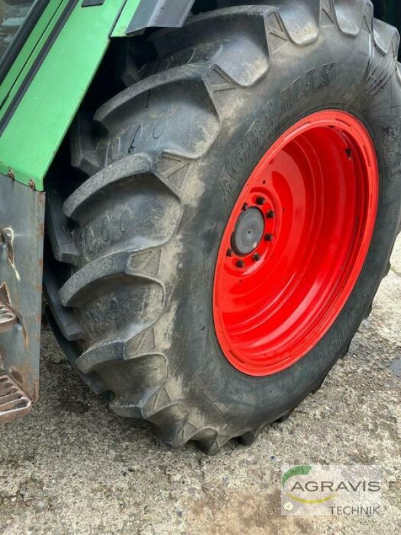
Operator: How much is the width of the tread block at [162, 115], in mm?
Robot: 288 mm wide.
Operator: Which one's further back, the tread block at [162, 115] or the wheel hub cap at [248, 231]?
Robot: Looks like the wheel hub cap.
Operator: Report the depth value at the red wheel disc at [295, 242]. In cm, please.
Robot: Its depth is about 294.1 cm.
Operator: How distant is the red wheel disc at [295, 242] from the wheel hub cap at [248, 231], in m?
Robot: Around 0.417 m.
